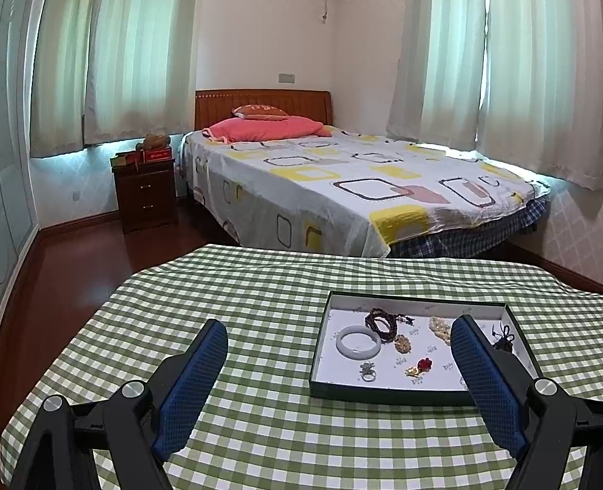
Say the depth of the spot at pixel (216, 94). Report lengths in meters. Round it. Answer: About 2.4 m.
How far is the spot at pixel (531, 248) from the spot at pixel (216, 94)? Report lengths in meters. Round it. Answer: About 2.6 m.
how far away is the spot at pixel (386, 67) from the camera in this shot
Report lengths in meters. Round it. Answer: About 2.3 m.
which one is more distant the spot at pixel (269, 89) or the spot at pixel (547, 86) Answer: The spot at pixel (269, 89).
